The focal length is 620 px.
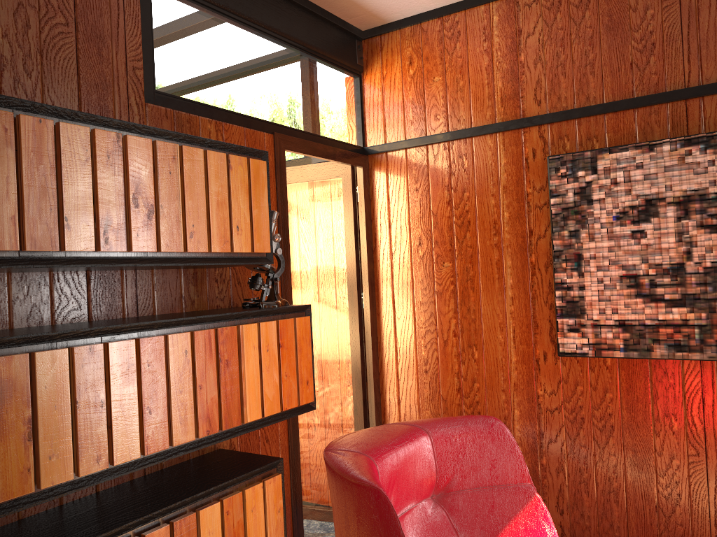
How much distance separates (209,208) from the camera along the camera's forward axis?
6.15 feet

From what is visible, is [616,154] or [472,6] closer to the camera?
[616,154]

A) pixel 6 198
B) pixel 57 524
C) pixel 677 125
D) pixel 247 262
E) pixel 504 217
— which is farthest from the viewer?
pixel 504 217

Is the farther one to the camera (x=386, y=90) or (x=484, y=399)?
(x=386, y=90)

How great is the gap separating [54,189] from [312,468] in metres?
2.32

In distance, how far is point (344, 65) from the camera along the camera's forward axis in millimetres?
3131

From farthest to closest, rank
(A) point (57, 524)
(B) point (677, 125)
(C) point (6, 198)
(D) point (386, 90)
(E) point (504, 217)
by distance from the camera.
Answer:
1. (D) point (386, 90)
2. (E) point (504, 217)
3. (B) point (677, 125)
4. (A) point (57, 524)
5. (C) point (6, 198)

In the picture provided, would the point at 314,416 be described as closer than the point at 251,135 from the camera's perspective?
No

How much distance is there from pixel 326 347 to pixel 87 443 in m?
1.88

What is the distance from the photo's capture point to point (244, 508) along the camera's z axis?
6.38 ft

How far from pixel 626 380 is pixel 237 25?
2164mm

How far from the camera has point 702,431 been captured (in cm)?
243

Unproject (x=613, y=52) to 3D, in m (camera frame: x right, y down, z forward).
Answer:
(1.06, -0.90, 2.59)

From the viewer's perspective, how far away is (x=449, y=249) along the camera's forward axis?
301cm

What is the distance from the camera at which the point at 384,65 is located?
3.19 metres

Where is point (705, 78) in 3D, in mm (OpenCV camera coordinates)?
(1346, -738, 2410)

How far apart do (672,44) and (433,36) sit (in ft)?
3.54

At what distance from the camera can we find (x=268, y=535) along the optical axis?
79.4 inches

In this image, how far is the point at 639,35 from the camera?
2.53m

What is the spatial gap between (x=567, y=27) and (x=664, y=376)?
1.53 meters

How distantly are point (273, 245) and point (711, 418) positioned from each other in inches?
71.7

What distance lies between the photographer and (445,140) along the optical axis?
2.99m

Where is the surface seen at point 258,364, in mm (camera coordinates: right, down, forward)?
(-326, 313, 2016)
